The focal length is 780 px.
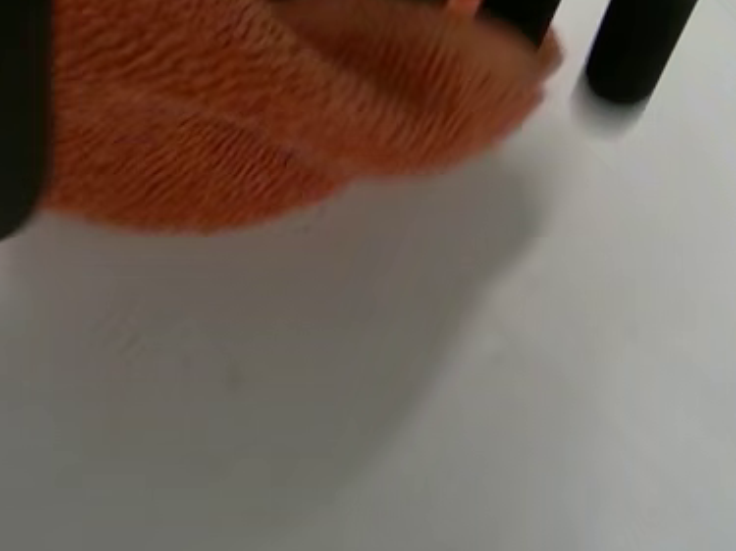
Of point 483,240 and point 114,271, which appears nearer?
point 114,271

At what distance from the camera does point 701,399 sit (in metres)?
0.19

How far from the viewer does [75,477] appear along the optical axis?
0.12 metres

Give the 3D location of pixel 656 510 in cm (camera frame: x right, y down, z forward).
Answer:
(5.9, 4.8, 16.6)

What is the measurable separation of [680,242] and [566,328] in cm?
5.5

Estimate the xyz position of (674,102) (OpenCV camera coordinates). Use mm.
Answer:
(97, -55, 245)

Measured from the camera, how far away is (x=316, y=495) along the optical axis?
136mm

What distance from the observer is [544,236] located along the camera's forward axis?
189mm

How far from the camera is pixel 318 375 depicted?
0.476 feet

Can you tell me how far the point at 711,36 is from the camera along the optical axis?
0.931ft

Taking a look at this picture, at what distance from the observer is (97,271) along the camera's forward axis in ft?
0.45

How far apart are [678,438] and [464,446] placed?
0.06m

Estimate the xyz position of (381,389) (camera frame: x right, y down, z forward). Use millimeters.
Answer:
(2, 21, 150)

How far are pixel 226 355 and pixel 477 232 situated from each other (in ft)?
0.23

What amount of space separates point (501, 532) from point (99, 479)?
0.07m

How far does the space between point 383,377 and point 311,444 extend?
0.067 ft

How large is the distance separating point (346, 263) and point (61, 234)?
0.183 feet

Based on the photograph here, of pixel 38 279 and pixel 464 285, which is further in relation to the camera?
pixel 464 285

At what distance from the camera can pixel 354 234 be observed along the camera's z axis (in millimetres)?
163

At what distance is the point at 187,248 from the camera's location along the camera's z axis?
0.14 metres
